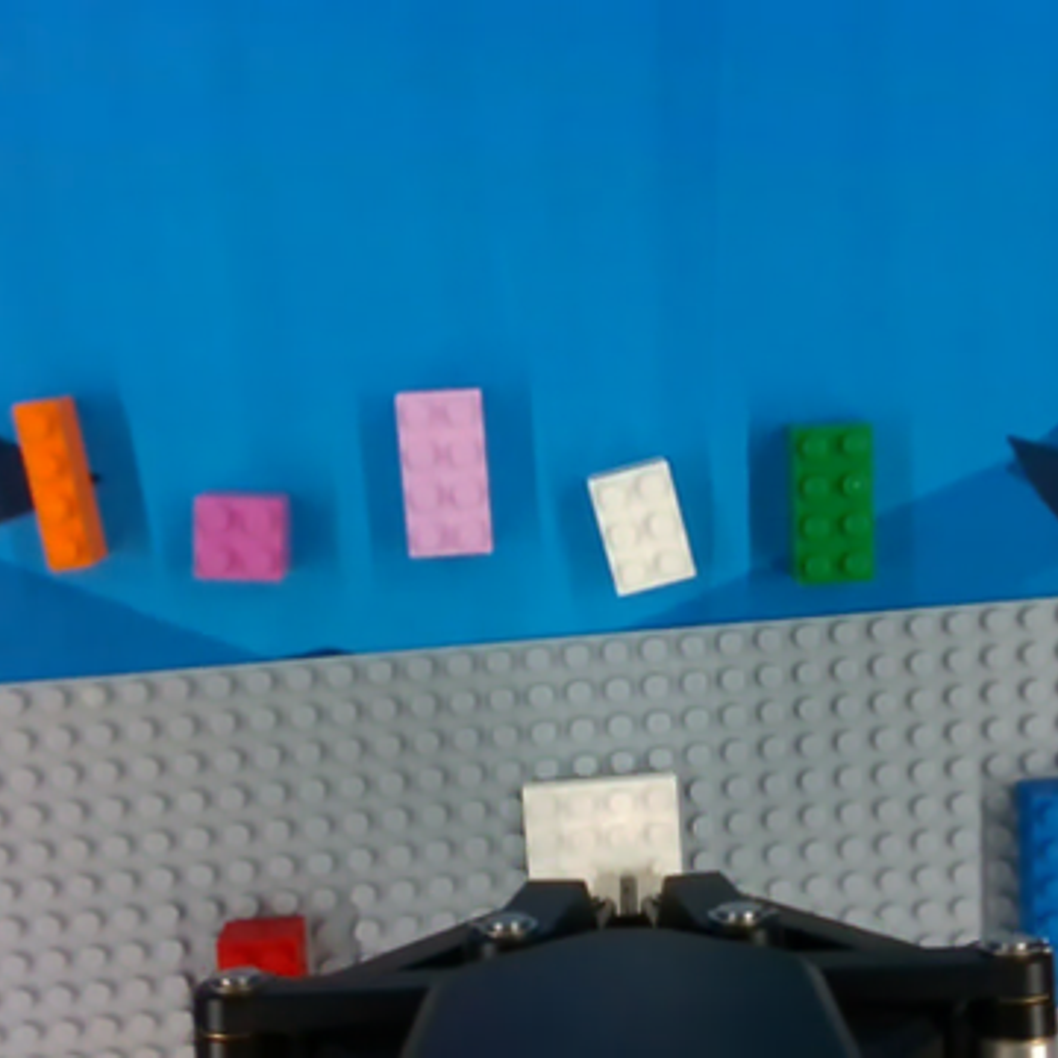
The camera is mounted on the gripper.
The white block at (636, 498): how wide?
16 millimeters
